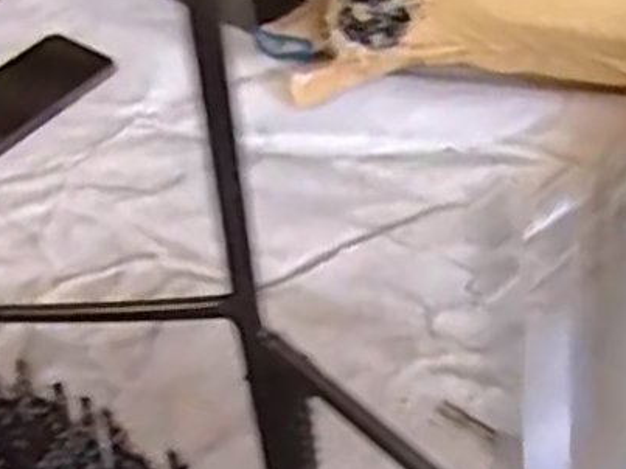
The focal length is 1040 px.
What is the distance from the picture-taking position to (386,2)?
71.3 cm

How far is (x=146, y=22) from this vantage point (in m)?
0.880

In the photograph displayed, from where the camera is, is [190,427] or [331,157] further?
[331,157]

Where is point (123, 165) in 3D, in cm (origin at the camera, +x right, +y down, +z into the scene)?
(-13.6, -5.0, 74.5)

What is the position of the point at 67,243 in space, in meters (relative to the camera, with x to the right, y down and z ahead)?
(-0.163, 0.006, 0.688)

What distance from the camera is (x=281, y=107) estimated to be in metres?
0.776

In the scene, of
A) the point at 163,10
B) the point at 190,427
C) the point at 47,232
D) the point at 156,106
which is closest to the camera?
the point at 190,427

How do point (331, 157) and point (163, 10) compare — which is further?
point (163, 10)

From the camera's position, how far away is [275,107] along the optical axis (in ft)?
2.537

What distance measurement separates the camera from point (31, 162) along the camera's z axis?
29.52 inches

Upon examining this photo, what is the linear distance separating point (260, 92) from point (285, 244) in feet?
0.524

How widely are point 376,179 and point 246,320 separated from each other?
1.405 feet

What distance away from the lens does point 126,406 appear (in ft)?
1.951

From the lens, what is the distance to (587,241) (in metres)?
0.711

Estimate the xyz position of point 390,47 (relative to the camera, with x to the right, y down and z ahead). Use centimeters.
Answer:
(5.4, -13.1, 73.1)

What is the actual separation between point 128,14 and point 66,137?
168 millimetres

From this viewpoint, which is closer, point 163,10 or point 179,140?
point 179,140

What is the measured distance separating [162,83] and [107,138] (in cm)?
7.9

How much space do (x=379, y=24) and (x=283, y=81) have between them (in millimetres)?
107

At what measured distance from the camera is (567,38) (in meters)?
0.691

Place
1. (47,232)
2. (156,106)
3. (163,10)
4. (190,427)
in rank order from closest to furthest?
(190,427) < (47,232) < (156,106) < (163,10)

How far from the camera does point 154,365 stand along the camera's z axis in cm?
61.0

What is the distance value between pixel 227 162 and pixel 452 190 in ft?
1.518
